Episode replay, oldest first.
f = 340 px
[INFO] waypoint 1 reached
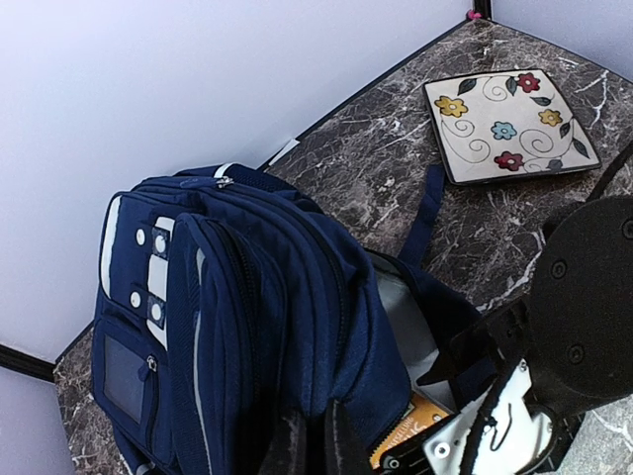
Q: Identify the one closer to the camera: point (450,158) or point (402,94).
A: Point (450,158) is the nearer one.
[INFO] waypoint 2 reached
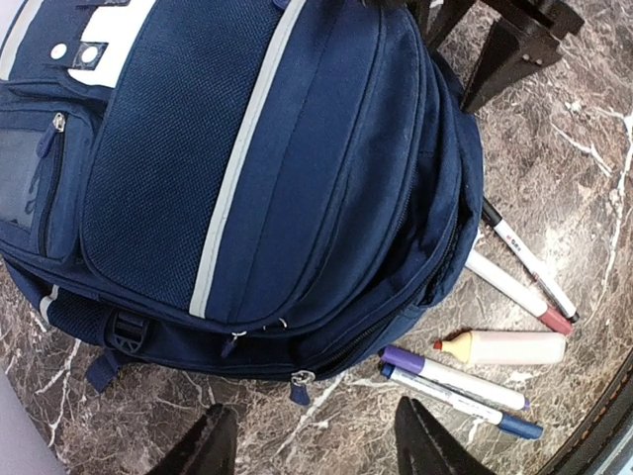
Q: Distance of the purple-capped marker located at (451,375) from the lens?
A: Roughly 209 mm from the viewpoint.
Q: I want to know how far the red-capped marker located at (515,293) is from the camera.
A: It's 209 mm away.
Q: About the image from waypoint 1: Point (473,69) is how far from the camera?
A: About 472 mm from the camera.
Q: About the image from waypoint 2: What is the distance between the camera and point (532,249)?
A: It's about 215 mm away.
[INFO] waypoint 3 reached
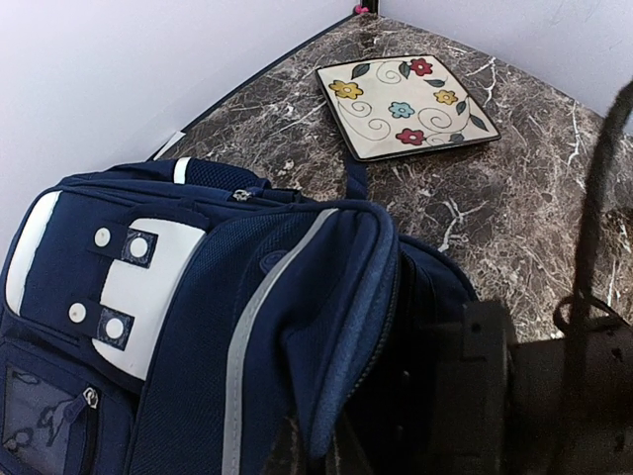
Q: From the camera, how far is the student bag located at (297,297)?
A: Estimated at 120 mm.
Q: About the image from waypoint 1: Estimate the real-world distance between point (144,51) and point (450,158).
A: Roughly 398 mm.
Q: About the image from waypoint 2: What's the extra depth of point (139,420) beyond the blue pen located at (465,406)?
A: Estimated 56 mm.
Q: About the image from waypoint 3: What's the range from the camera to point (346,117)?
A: I'd estimate 419 mm.
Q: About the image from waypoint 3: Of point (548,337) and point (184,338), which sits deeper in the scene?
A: Point (548,337), it's more distant.
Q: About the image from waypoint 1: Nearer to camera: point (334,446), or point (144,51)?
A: Point (334,446), I think.
